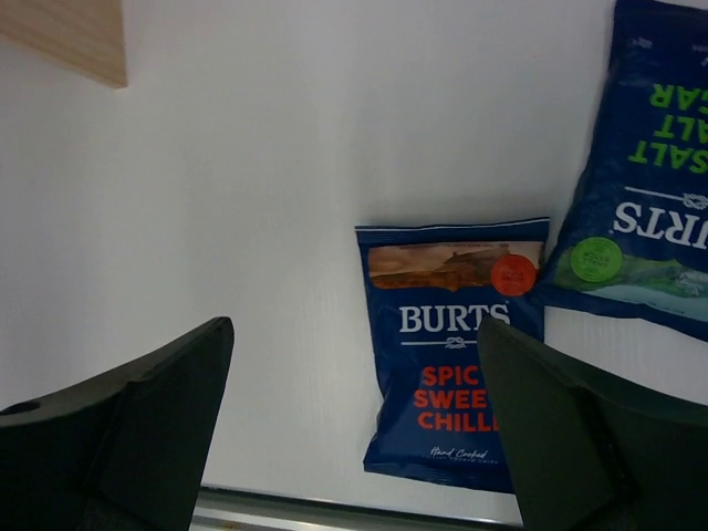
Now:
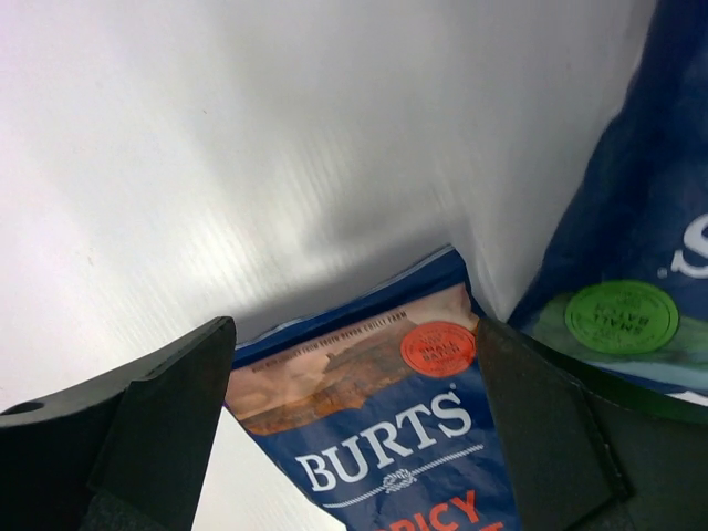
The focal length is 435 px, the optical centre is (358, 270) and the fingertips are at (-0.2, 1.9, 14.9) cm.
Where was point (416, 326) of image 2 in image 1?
[510, 255]
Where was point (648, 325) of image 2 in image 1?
[610, 262]
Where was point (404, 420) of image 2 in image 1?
[473, 310]
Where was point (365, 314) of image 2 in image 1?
[486, 239]
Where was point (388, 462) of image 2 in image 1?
[454, 330]
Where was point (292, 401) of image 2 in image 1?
[419, 270]
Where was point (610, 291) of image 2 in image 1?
[590, 243]
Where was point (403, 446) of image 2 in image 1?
[466, 324]
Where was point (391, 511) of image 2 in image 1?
[442, 359]
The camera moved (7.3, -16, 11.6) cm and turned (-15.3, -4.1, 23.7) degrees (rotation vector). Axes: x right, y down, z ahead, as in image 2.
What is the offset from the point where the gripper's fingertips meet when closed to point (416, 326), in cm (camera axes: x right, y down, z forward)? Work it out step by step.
In image 1: (510, 255)
Lens distortion: small
Corrected for the turn = (510, 255) rotated by (15.3, 4.1, -23.7) degrees = (511, 62)
Parallax in y = 62 - 326 = -264 px
Pixels from centre = 62 - 270 = -208 px
Depth = (focal length × move down - pixels from centre × move ahead) / parallax = (435 × (-16) - (-208) × 11.6) / (-264) = (-6960 - (-2412.8)) / (-264) = -4547.2 / (-264) = 17.2 cm
Right of the camera = (x - centre x) × depth / focal length = (416 - 358) × 17.2 / 435 = 2.3 cm
Down from the camera = (y - centre y) × depth / focal length = (326 - 270) × 17.2 / 435 = 2.2 cm
Offset = (right, down, depth) - fingertips = (2.3, 2.2, 17.2) - (-0.2, 1.9, 14.9) = (2.5, 0.3, 2.3) cm
Is that point where the fingertips would close? no
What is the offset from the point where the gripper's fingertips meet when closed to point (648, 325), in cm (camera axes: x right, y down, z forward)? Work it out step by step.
In image 1: (610, 262)
Lens distortion: small
Corrected for the turn = (610, 262) rotated by (15.3, 4.1, -23.7) degrees = (621, 19)
Parallax in y = 19 - 325 = -306 px
Pixels from centre = 19 - 270 = -251 px
Depth = (focal length × move down - pixels from centre × move ahead) / parallax = (435 × (-16) - (-251) × 11.6) / (-306) = (-6960 - (-2911.6)) / (-306) = -4048.4 / (-306) = 13.2 cm
Right of the camera = (x - centre x) × depth / focal length = (648 - 358) × 13.2 / 435 = 8.8 cm
Down from the camera = (y - centre y) × depth / focal length = (325 - 270) × 13.2 / 435 = 1.7 cm
Offset = (right, down, depth) - fingertips = (8.8, 1.7, 13.2) - (-0.2, 1.9, 14.9) = (9.0, -0.2, -1.7) cm
Is that point where the fingertips would close? no
